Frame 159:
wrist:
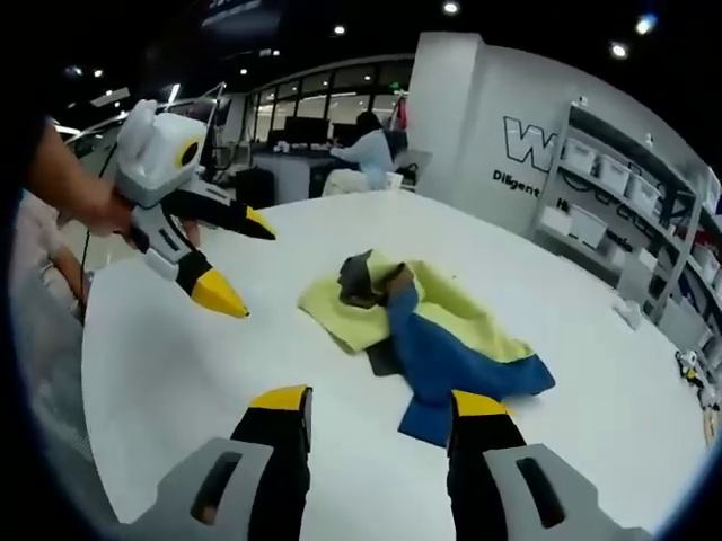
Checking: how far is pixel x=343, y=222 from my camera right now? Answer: About 569 mm.
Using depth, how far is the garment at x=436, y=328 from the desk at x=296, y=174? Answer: About 2207 mm.
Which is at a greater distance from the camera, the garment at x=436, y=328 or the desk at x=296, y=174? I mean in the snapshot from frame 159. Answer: The desk.
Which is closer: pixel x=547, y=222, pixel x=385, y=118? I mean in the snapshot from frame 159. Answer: Pixel x=547, y=222.
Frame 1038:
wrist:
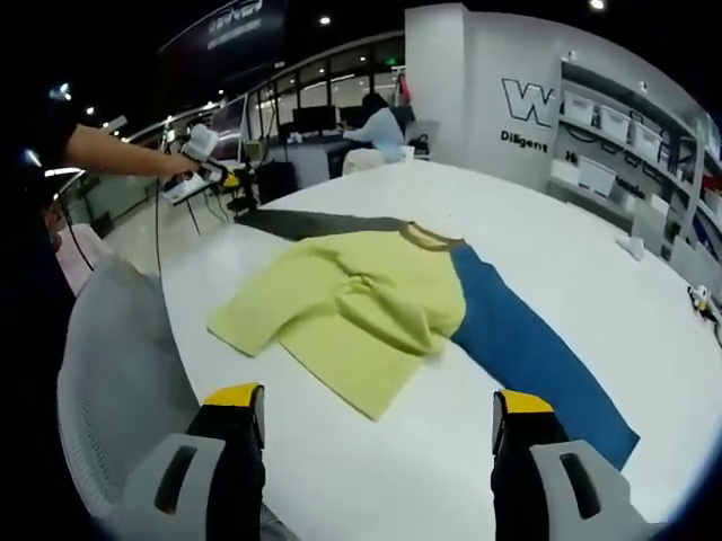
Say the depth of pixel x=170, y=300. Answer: About 326 mm.
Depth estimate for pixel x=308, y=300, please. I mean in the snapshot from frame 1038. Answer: About 321 mm.
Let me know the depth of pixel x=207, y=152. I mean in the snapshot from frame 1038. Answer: About 374 mm.
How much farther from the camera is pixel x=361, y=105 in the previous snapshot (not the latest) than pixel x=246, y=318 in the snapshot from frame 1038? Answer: 2786 mm.
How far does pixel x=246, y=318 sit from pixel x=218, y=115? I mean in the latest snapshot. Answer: About 860 mm.
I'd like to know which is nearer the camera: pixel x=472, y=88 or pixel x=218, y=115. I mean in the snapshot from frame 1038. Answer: Pixel x=218, y=115.
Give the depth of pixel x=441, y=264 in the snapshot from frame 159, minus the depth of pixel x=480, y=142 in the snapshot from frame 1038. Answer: -1646 mm.
